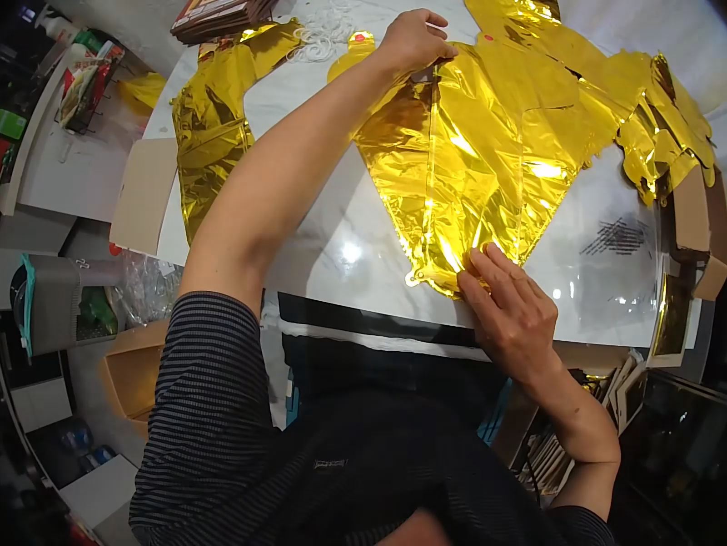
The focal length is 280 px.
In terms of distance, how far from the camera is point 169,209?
0.34 meters

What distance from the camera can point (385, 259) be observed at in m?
0.31

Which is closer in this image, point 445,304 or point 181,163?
point 445,304

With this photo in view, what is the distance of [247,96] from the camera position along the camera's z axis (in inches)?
13.13

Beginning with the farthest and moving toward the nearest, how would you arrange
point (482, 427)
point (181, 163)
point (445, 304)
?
point (482, 427) > point (181, 163) > point (445, 304)

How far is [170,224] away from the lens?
0.34 meters

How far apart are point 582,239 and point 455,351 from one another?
29.3cm

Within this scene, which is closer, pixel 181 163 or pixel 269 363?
pixel 181 163

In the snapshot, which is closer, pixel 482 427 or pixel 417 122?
pixel 417 122

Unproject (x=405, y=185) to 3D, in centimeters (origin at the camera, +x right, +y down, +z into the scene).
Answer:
(4.8, -10.2, 31.3)

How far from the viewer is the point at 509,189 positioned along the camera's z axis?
296 mm

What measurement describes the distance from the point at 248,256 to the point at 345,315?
0.41m

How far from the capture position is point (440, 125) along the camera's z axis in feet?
0.98

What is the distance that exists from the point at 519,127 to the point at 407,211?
0.649ft

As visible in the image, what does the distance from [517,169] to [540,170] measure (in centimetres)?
3.5

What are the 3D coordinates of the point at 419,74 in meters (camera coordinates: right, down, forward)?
(0.076, -0.274, 0.311)

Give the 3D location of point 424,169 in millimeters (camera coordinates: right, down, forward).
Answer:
(72, -122, 310)

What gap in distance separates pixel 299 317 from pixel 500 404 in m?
0.53

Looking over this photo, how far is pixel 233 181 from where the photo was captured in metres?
0.19

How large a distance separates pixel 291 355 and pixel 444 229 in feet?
1.25

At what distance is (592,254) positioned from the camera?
0.28 metres

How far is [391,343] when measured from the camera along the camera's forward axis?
48.9 centimetres

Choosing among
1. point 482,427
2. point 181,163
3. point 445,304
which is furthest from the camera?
point 482,427
